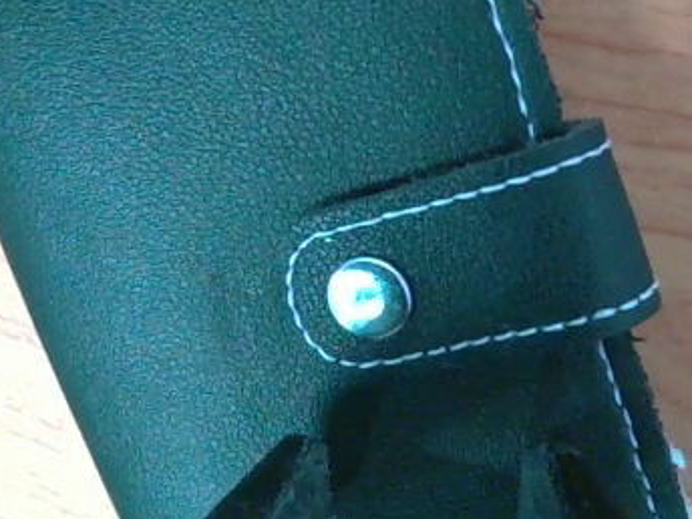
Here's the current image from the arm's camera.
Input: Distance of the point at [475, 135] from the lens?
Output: 3.2 inches.
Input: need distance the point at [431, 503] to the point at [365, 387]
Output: 0.7 inches.
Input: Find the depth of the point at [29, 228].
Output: 4.1 inches.
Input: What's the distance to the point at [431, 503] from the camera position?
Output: 3.8 inches.
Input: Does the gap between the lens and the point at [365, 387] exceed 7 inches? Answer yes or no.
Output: No.
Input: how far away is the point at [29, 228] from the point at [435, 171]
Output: 2.1 inches.
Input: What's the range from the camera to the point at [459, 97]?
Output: 3.2 inches.
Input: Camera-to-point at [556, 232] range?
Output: 3.1 inches.
